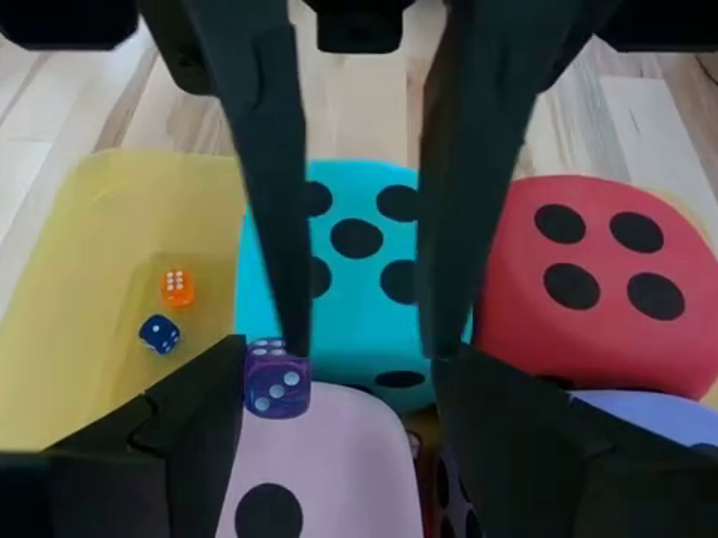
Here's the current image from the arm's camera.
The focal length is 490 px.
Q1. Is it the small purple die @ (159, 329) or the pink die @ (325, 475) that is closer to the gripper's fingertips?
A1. pink die

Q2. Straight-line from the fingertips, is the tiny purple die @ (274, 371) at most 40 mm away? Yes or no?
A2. Yes.

